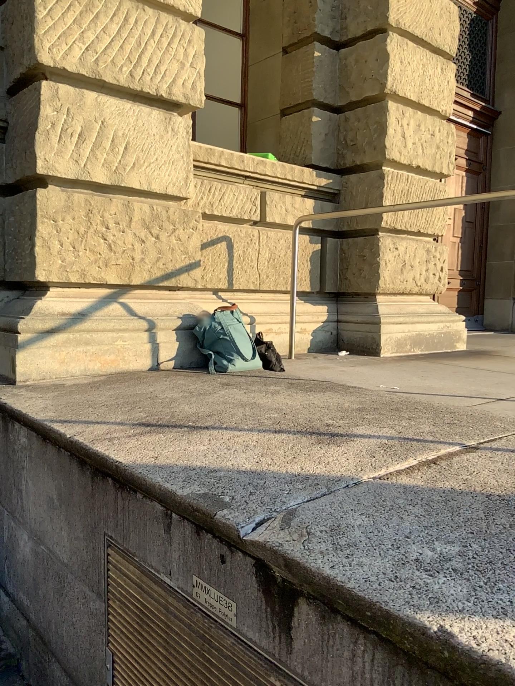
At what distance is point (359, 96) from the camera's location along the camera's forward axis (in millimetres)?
4547

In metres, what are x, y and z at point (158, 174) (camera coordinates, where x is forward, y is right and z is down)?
(3.12, -0.54, -0.88)

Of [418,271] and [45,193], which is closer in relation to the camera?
[45,193]

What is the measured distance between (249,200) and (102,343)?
1.78 m

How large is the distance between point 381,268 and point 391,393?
2.19 meters

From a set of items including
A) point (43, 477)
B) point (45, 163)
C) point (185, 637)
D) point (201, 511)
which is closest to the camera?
point (201, 511)

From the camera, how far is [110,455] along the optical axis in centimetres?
156

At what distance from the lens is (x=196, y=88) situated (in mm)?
3248

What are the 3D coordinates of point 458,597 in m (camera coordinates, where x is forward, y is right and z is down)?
(0.85, 0.30, 0.39)

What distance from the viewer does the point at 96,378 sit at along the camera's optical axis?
269 centimetres

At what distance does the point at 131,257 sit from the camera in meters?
3.06

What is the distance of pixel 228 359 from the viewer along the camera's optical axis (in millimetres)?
3061

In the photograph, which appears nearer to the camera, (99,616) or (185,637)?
(185,637)

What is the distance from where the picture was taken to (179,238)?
3.26 m

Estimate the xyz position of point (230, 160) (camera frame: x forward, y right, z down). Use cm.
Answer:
(402, -18, -123)

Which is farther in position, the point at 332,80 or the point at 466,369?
the point at 332,80

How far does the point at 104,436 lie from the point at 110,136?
6.00 feet

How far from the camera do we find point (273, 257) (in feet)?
14.2

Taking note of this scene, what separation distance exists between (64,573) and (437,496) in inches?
62.3

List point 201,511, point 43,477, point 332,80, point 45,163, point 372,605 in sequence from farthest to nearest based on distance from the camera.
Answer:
1. point 332,80
2. point 45,163
3. point 43,477
4. point 201,511
5. point 372,605

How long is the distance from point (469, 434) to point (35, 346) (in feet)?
6.61

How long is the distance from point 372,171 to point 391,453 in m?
3.47

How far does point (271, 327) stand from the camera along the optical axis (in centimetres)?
427
